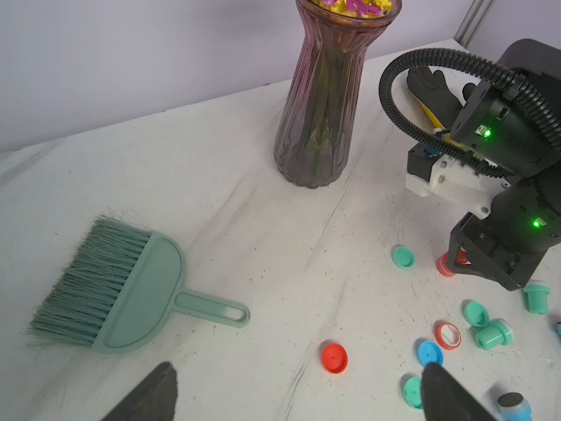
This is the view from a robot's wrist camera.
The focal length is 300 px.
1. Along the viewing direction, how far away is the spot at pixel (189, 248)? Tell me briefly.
Depth: 35.2 centimetres.
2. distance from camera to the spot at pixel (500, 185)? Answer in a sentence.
The spot at pixel (500, 185) sits about 25.7 centimetres away.
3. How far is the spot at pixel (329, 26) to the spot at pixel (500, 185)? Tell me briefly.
Roughly 20.2 centimetres.
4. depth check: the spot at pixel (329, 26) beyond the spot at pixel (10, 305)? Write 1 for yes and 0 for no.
0
